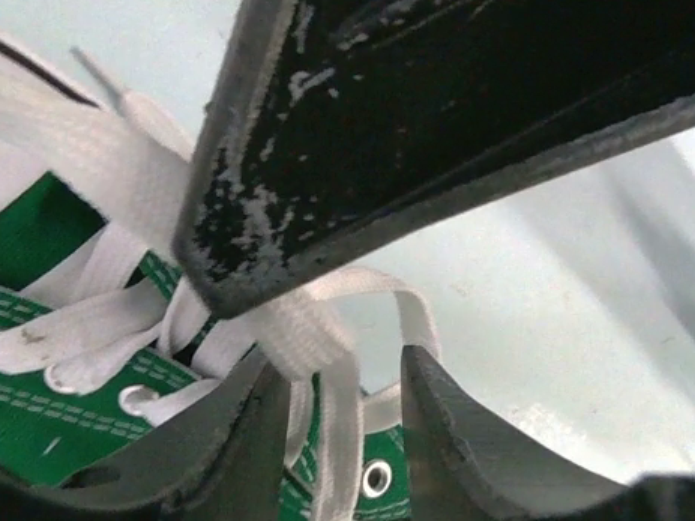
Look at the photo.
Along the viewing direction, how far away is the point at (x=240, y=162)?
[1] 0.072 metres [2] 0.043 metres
1
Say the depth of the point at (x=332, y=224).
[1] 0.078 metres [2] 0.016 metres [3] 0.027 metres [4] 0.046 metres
1
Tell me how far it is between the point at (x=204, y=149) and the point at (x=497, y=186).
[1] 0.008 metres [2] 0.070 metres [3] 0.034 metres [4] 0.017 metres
3
